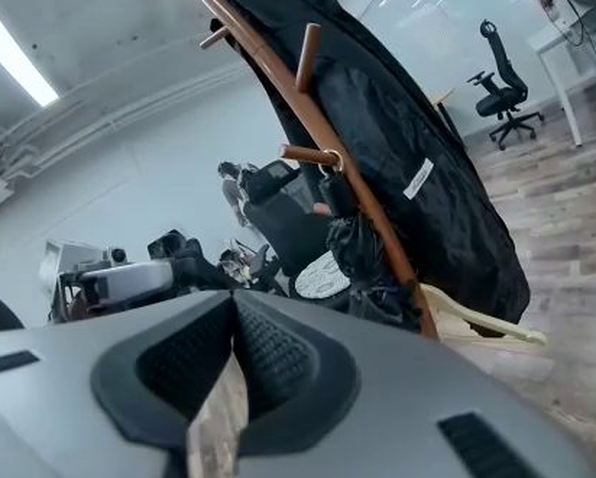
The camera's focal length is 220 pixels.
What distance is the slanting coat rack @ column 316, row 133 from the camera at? Close to 0.297 m.
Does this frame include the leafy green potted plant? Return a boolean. false
